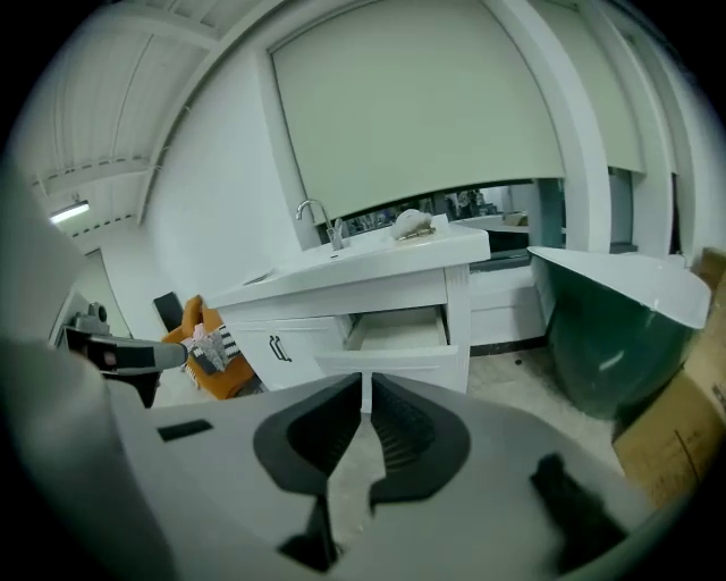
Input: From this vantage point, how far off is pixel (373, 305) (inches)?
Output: I'd estimate 16.2 in.
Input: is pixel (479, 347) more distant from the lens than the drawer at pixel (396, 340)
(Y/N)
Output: Y
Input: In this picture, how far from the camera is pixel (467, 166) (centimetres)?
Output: I'd say 69.3 cm.
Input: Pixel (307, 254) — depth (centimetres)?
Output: I'd say 89.6 cm.
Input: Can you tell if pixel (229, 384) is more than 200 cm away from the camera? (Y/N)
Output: N
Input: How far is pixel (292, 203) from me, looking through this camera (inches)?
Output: Pixel (292, 203) sits about 35.8 in away.
